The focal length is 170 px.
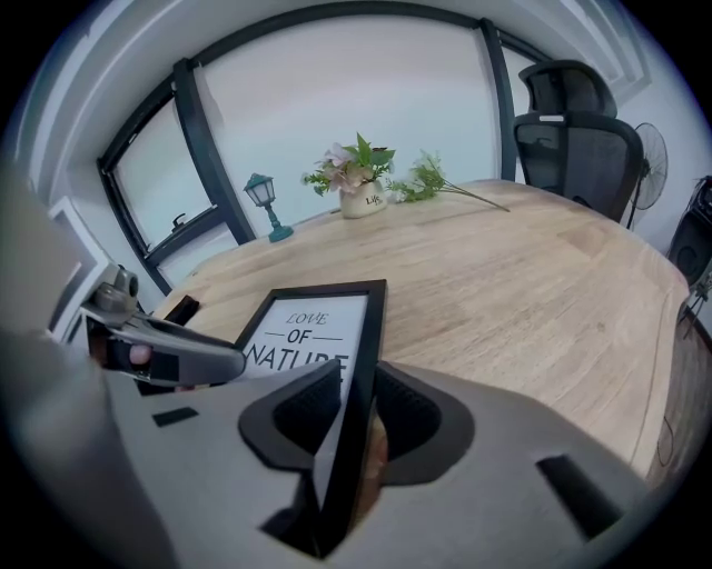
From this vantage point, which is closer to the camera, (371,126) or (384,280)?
(384,280)

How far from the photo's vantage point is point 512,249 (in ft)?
0.597

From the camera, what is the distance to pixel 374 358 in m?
0.123

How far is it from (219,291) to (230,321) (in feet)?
0.456

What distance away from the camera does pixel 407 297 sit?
0.549 feet

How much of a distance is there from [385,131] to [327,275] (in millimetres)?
868

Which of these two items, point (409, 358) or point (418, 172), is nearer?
point (409, 358)

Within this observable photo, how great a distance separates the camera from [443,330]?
0.421 feet

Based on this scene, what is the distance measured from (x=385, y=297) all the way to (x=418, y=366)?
0.071 metres

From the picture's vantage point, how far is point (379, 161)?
343 millimetres

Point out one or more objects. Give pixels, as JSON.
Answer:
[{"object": "big windows", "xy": [333, 99]}]

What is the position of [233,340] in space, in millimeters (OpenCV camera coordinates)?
(-156, 75, 172)

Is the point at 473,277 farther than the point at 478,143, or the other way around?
the point at 478,143

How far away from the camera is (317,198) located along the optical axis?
31.99 inches

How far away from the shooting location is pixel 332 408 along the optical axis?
0.094 m

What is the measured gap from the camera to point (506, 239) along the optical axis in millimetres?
202

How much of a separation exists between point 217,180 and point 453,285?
1.008 metres

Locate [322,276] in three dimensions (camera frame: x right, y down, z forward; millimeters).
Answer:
(-54, -5, 237)
